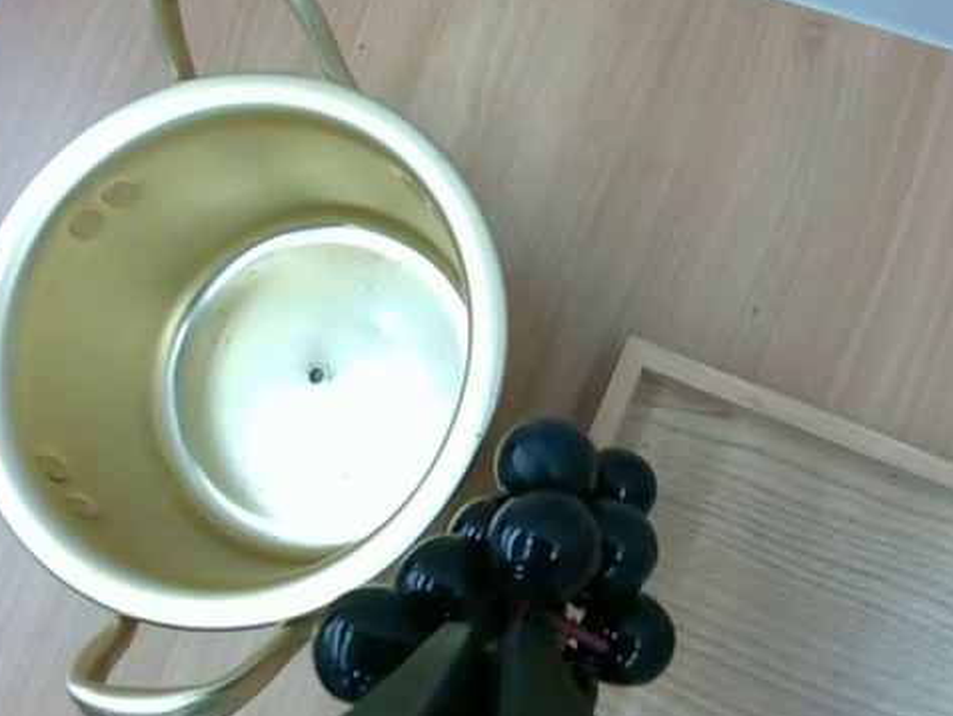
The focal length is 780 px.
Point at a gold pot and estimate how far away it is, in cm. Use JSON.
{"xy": [238, 329], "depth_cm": 29.6}
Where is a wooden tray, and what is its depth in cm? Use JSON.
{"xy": [940, 685], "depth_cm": 25.0}
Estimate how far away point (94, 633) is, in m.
0.29
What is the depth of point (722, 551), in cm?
26.2
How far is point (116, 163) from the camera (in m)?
0.24
